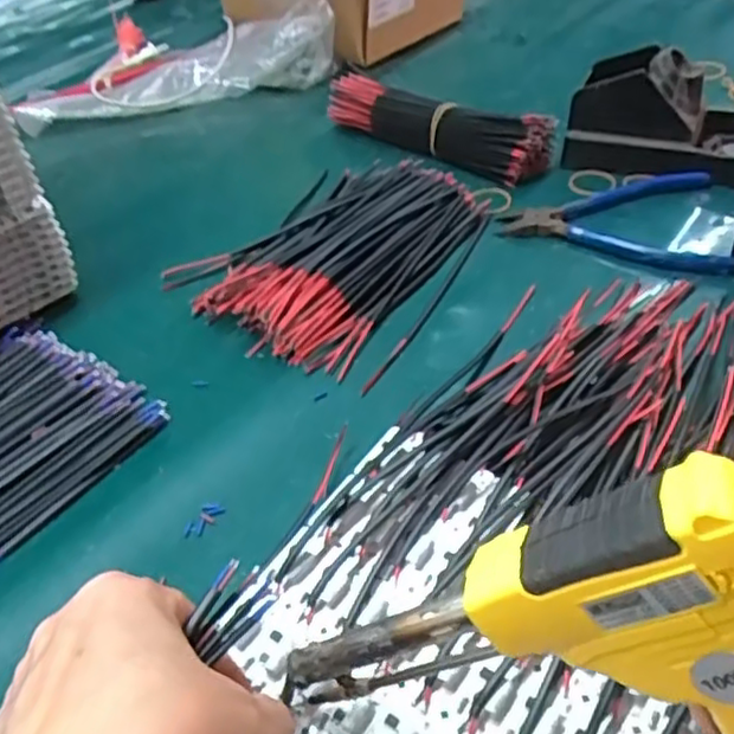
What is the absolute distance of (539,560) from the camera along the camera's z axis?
20.4 cm

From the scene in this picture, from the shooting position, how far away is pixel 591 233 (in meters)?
0.509

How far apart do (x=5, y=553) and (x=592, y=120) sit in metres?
0.477

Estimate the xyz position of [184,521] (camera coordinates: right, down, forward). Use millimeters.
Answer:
(-90, 76, 379)

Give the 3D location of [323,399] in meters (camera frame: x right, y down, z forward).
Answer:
(-0.024, 0.018, 0.431)

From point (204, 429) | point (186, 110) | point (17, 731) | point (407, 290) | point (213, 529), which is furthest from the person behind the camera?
point (186, 110)

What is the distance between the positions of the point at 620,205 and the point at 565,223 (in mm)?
49

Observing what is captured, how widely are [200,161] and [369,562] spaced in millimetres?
469

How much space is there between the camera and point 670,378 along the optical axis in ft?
1.307

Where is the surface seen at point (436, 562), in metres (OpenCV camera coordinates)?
(0.029, 0.083, 0.327)

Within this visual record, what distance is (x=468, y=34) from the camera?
2.655ft

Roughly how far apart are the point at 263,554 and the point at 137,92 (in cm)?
53.7

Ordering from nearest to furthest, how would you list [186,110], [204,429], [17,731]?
1. [17,731]
2. [204,429]
3. [186,110]

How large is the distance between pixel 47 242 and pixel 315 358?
20.3cm

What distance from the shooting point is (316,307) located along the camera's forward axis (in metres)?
0.470

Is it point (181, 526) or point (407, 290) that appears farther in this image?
point (407, 290)

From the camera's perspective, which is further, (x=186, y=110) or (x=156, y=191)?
(x=186, y=110)

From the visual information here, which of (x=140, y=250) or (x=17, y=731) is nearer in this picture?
(x=17, y=731)

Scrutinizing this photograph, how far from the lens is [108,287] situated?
55.6 cm

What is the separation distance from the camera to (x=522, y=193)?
575mm

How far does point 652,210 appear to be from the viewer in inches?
21.22

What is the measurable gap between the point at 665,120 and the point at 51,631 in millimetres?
506

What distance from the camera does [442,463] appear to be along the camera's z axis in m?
0.360
